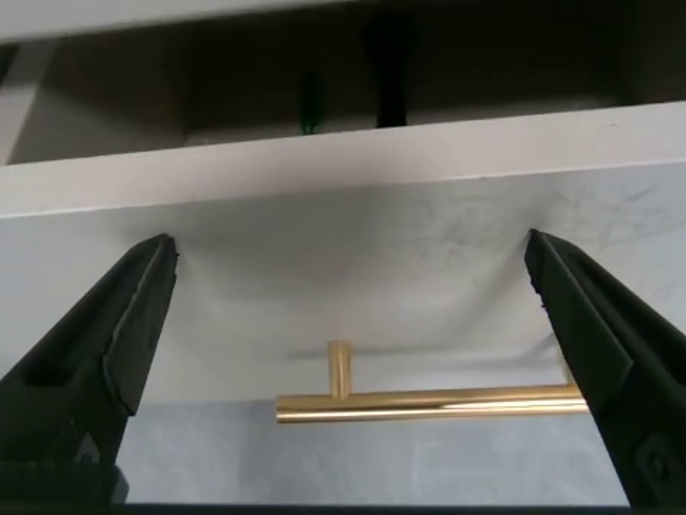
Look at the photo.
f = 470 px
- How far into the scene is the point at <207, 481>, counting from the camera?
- Somewhere near 62.4 cm.
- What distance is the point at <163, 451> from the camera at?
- 64.6 cm, roughly.
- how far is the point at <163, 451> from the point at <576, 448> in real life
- Close to 55.4 cm.
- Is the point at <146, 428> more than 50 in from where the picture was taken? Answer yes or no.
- no
